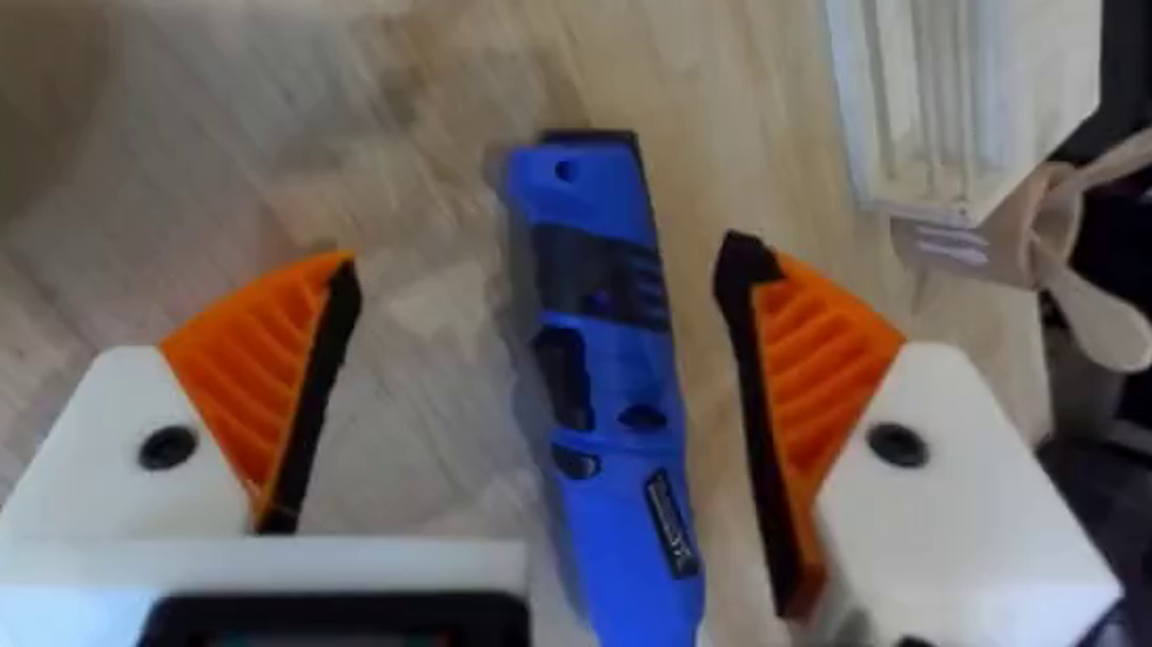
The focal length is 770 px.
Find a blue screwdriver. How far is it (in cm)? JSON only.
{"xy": [600, 415], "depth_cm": 23.1}
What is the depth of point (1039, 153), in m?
0.354
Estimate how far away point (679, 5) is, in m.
0.280
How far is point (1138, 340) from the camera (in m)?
0.315
